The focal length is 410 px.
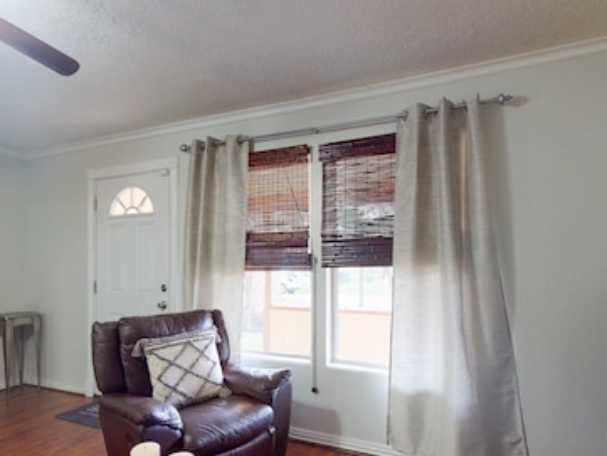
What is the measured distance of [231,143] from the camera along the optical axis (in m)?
3.07

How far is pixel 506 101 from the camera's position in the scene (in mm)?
2408

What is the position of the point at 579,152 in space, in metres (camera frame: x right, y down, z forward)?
(1.46, -0.39, 2.25)

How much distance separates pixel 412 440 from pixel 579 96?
2.12 meters

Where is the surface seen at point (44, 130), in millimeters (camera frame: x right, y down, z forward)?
(-2207, -815, 3516)

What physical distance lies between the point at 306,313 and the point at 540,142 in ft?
5.86

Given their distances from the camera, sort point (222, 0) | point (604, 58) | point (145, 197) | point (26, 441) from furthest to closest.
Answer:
point (145, 197) > point (26, 441) > point (604, 58) > point (222, 0)

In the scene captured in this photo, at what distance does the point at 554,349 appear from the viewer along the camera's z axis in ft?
7.26

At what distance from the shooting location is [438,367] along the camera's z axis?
235cm

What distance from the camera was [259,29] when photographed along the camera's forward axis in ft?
6.87

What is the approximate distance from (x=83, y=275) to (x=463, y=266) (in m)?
3.33

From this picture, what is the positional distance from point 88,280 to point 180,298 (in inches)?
43.0

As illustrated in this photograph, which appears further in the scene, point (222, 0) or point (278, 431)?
point (278, 431)

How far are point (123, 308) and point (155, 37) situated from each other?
2395mm

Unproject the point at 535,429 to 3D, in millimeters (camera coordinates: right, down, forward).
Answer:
(1270, 1114, 2209)

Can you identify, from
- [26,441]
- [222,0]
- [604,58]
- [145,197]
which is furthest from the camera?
[145,197]

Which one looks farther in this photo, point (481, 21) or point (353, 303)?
point (353, 303)

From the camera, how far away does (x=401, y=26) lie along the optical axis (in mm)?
2089

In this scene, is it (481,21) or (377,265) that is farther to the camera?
(377,265)

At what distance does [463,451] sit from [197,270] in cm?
209

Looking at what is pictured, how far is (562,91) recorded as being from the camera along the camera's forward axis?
232 cm

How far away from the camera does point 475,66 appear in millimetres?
2484

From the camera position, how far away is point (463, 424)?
2.21 metres
